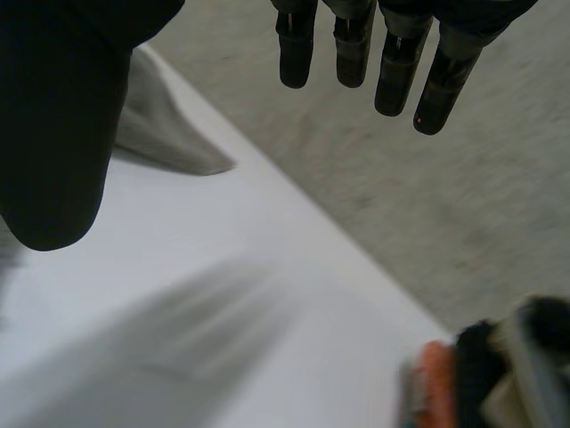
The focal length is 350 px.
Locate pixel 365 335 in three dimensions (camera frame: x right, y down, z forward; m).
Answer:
(0.102, 0.152, 0.429)

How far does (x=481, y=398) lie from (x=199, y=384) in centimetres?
22.1

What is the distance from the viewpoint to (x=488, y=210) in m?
0.590

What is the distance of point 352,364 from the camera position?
1.201 feet

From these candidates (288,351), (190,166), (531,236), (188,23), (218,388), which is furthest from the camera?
(188,23)

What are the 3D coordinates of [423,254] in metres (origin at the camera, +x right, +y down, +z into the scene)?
(0.260, 0.079, 0.642)

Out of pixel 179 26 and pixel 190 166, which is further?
pixel 179 26

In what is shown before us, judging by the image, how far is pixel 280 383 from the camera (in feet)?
0.932

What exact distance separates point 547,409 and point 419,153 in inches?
18.69

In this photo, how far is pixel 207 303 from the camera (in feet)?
0.986

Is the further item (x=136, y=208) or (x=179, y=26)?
(x=179, y=26)

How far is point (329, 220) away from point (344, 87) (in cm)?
25.4

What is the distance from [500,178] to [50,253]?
62.6cm

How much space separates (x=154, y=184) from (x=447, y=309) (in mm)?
550

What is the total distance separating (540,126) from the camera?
1.790 feet

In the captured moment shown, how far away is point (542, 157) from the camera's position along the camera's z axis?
21.64 inches

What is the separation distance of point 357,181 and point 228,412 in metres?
0.513

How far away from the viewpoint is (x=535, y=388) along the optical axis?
0.743 ft

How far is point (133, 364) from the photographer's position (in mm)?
218

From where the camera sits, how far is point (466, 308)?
2.047ft

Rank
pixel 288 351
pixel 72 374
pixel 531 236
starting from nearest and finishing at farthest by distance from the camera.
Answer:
pixel 72 374, pixel 288 351, pixel 531 236

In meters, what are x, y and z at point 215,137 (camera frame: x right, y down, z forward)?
(-0.119, -0.132, 0.631)
